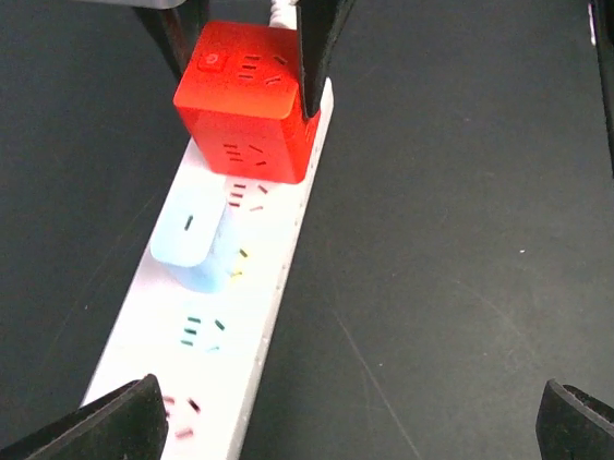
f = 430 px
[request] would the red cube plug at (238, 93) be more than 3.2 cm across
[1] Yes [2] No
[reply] 1
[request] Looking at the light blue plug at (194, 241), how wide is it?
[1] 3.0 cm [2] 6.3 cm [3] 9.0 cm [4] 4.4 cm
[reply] 4
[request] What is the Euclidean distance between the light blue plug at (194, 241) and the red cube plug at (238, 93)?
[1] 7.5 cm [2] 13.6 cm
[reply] 1
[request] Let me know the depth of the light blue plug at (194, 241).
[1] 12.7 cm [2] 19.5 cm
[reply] 2
